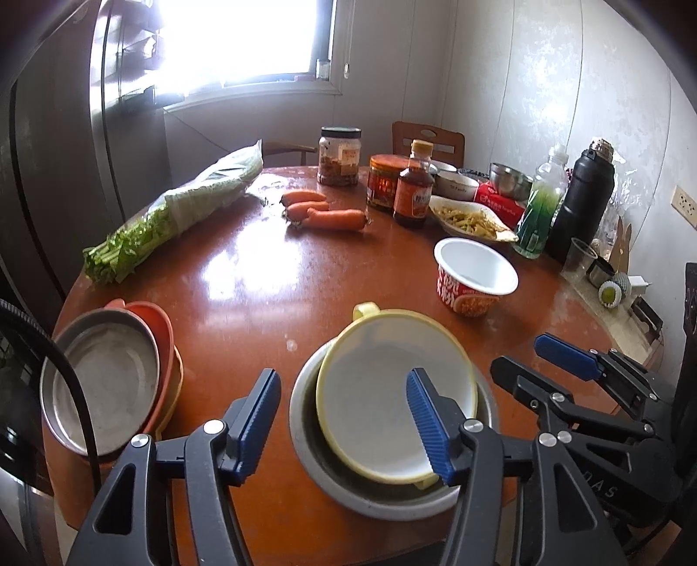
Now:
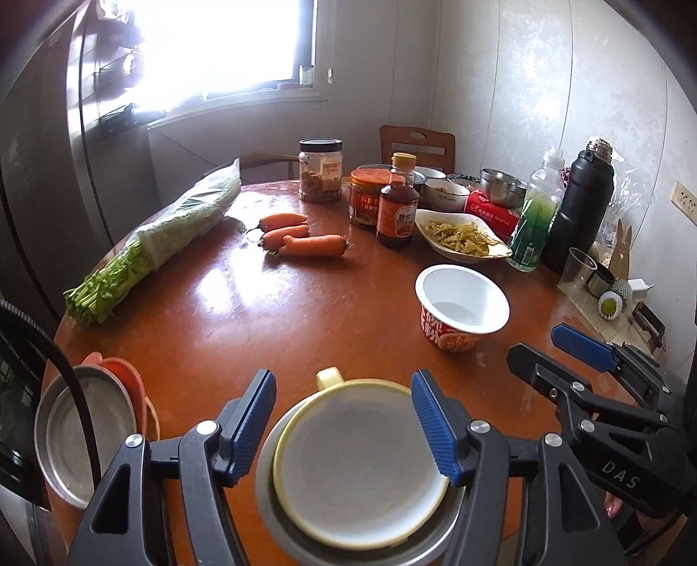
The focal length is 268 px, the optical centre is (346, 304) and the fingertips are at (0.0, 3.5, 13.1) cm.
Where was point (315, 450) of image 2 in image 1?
[349, 386]
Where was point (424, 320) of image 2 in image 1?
[441, 285]
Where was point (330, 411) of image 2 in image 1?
[363, 347]
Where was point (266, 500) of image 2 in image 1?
[300, 431]
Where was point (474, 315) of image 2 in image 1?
[486, 283]
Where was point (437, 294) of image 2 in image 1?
[452, 262]
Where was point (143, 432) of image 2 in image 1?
[164, 387]
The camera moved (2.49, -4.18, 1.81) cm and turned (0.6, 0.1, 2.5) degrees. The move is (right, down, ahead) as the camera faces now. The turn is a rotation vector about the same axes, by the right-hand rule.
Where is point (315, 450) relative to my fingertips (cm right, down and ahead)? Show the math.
Same point in image 1: (349, 386)
Lens distortion: too large to triangulate
Depth ≈ 15.4 cm
Right of the camera ≈ -2.0 cm
Down from the camera ≈ 9.4 cm
From the fingertips = (right, down, depth) - fingertips = (-2.0, 9.4, 15.4) - (0.0, 3.5, 13.1) = (-2.0, 5.9, 2.3) cm
Would closing now pinch that exact spot? no
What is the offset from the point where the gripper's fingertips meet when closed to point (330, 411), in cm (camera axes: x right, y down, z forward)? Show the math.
Same point in image 1: (363, 347)
Lens distortion: too large to triangulate
Depth ≈ 16.0 cm
Right of the camera ≈ -1.0 cm
Down from the camera ≈ 6.7 cm
From the fingertips = (right, down, depth) - fingertips = (-1.0, 6.7, 16.0) - (0.0, 3.5, 13.1) = (-1.0, 3.2, 2.9) cm
Would closing now pinch that exact spot? no
